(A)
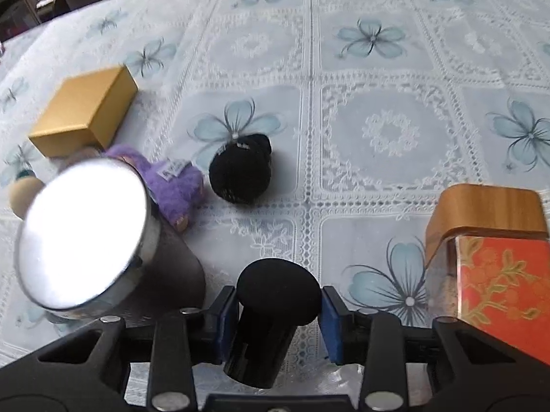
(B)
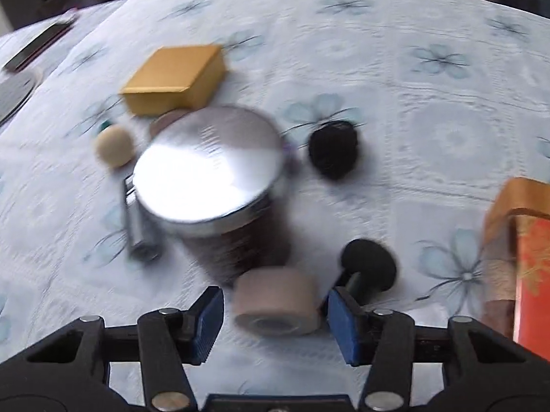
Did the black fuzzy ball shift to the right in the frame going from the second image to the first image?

no

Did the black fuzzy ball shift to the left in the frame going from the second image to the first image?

yes

